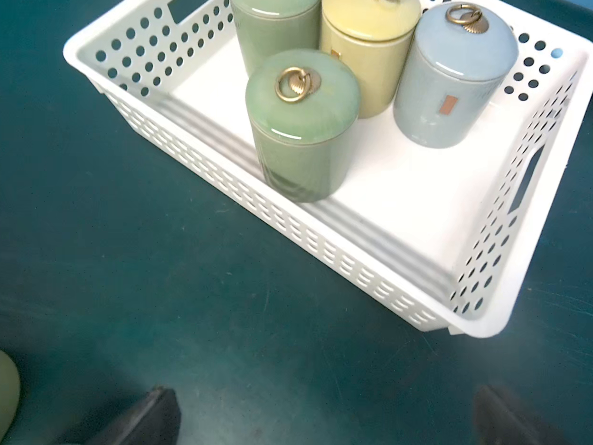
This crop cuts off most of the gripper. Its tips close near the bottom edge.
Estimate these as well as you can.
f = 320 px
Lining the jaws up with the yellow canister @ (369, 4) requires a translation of 1.4 inches to the right and 4.9 inches up.
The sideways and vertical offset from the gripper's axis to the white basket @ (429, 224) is 3.8 inches to the right and 1.4 inches down.
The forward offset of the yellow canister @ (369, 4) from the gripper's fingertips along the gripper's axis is 9.4 inches.
